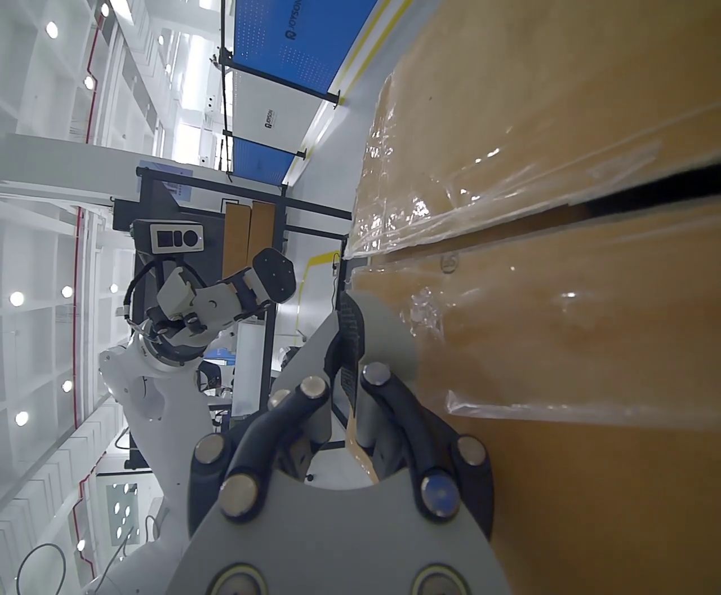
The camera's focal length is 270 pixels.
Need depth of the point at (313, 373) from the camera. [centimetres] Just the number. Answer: 9.2
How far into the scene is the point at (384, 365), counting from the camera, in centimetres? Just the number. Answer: 8.5
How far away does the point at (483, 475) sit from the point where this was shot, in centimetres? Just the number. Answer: 6.1
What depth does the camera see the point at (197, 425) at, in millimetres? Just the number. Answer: 343
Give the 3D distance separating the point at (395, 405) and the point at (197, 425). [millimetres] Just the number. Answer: 359
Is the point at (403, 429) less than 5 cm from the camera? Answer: no
